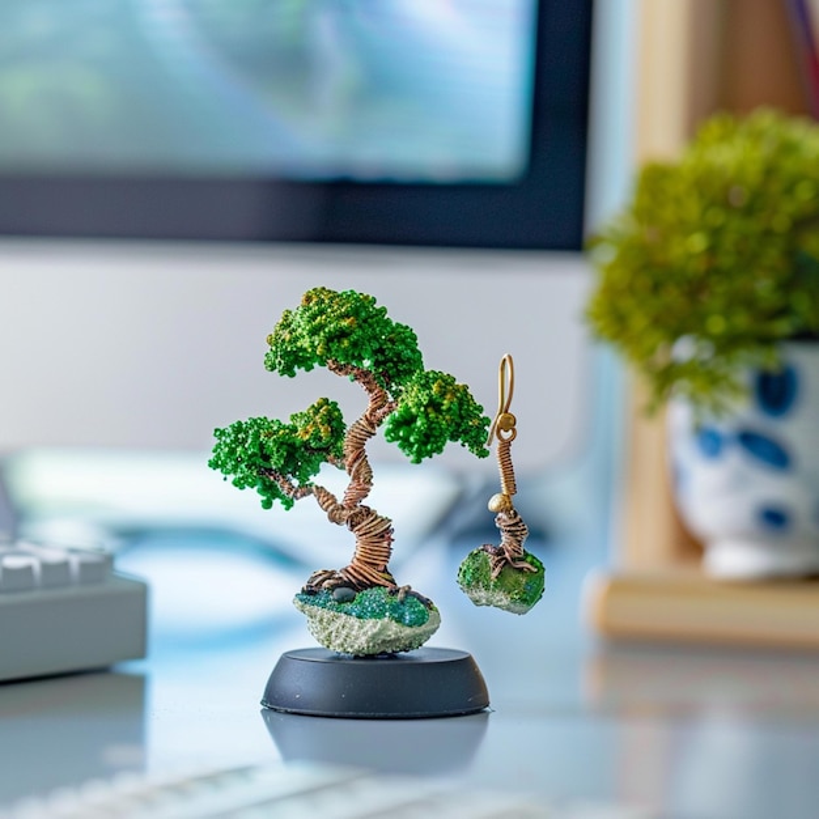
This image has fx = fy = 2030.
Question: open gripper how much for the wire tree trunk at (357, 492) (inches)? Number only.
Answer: 0.7

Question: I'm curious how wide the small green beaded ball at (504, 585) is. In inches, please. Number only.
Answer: 0.7

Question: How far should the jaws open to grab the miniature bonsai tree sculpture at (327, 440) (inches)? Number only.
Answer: 2.4

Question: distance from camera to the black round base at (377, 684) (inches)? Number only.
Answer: 17.4

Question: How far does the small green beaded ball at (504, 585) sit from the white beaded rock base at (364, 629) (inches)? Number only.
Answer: 1.3

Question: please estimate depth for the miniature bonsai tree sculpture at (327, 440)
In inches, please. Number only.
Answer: 17.7

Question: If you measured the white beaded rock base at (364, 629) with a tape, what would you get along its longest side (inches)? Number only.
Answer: 1.2

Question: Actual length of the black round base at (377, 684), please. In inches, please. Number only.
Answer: 1.9

